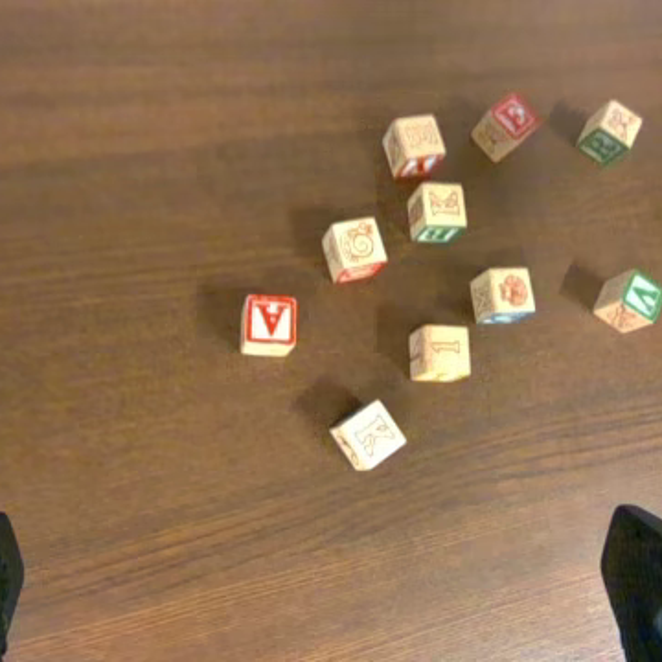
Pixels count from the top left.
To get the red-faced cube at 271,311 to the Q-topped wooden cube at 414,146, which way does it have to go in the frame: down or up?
up

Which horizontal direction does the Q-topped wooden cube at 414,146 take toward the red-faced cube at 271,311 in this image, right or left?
left

